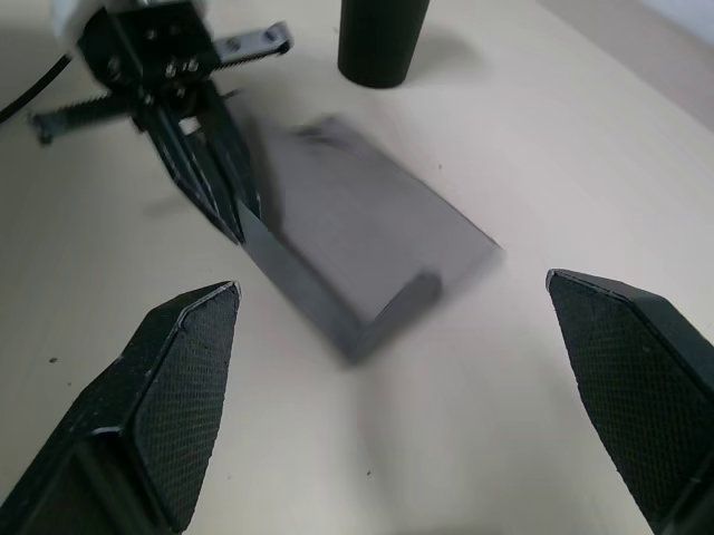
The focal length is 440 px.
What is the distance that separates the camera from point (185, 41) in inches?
7.71

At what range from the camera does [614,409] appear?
77 millimetres

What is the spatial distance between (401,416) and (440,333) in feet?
0.155

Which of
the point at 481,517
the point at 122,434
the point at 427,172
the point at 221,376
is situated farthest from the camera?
the point at 427,172

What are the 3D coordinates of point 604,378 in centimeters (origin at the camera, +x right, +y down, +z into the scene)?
(4.6, 2.1, 8.0)

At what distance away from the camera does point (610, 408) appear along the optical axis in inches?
3.07

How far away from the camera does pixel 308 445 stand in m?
0.177

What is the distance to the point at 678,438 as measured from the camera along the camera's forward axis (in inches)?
2.44

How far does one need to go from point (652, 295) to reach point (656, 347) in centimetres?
1.3

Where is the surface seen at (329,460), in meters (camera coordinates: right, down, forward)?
(-0.009, 0.077, 0.174)

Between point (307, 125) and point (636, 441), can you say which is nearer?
point (636, 441)

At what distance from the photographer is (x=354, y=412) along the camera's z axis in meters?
0.188

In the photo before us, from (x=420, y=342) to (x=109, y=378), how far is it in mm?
167

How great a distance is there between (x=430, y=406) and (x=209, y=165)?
151 millimetres

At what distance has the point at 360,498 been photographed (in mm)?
168

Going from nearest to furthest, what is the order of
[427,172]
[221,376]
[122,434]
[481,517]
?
[122,434] < [221,376] < [481,517] < [427,172]

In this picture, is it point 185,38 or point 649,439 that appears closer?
point 649,439

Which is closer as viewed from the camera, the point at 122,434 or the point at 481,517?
the point at 122,434

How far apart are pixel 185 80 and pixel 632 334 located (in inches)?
8.12

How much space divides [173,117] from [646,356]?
20.6cm

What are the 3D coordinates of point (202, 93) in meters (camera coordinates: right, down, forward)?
(-0.075, -0.087, 0.220)

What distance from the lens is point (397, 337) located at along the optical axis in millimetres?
214

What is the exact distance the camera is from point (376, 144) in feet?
1.001
